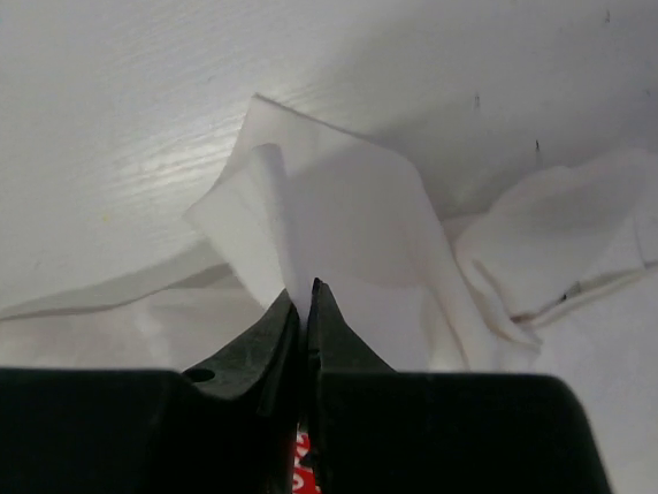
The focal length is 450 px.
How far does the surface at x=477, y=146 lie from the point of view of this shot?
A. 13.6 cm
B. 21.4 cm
B

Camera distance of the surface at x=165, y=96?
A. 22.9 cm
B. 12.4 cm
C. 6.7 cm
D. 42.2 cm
A

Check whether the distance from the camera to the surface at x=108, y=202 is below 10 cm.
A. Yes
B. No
B

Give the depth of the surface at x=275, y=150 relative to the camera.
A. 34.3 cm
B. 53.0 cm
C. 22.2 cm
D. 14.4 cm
C

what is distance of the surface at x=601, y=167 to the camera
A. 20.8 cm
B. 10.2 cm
A

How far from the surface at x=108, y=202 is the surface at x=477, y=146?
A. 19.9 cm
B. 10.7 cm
A

